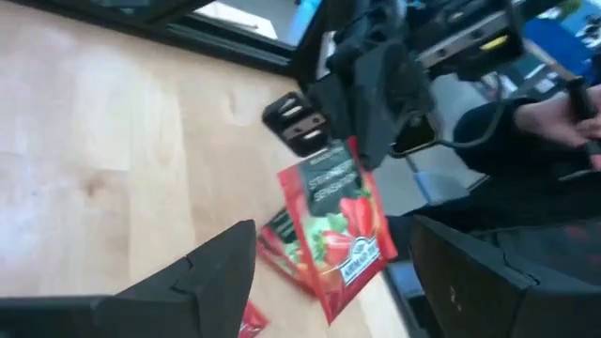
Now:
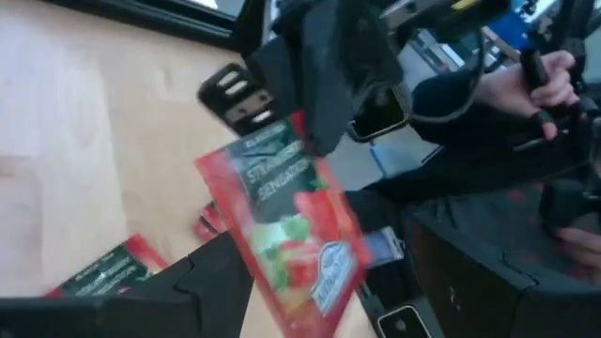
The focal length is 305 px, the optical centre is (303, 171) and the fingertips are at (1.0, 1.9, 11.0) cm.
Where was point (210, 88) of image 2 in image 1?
[273, 113]
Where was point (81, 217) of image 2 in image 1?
[159, 228]
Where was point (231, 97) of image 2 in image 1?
[287, 118]
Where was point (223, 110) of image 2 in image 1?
[281, 129]
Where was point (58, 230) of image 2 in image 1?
[141, 238]
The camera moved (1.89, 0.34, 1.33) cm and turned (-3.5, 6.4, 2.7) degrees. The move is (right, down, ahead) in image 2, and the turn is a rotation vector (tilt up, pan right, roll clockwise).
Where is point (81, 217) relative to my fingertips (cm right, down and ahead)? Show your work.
In image 1: (159, 228)
Lens distortion: small
Corrected for the turn = (159, 228) rotated by (3.5, -6.4, -2.7) degrees = (119, 220)
Disparity in x = 119 - 81 = 38 px
Pixels from centre = 119 - 303 = -184 px
Depth = (focal length * move right - pixels from centre * move ahead) / disparity = (305 * 1.89 - (-184) * 1.33) / 38 = (576.45 - (-244.72)) / 38 = 821.17 / 38 = 21.6 cm
Right of the camera ≈ -15.9 cm
Down from the camera ≈ 3.3 cm
Offset = (right, down, depth) - fingertips = (-15.9, 3.3, 21.6) - (1.0, 1.9, 11.0) = (-16.9, 1.4, 10.6) cm
Would the fingertips close on that exact spot? no
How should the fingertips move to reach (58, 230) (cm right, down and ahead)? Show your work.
In image 1: (141, 238)
Lens distortion: small
Corrected for the turn = (141, 238) rotated by (3.5, -6.4, -2.7) degrees = (100, 231)
Disparity in x = 100 - 58 = 42 px
Pixels from centre = 100 - 303 = -203 px
Depth = (focal length * move right - pixels from centre * move ahead) / disparity = (305 * 1.89 - (-203) * 1.33) / 42 = (576.45 - (-269.99)) / 42 = 846.44 / 42 = 20.2 cm
Right of the camera ≈ -16.5 cm
Down from the camera ≈ 3.9 cm
Offset = (right, down, depth) - fingertips = (-16.5, 3.9, 20.2) - (1.0, 1.9, 11.0) = (-17.5, 2.0, 9.2) cm
Would the fingertips close on that exact spot? no
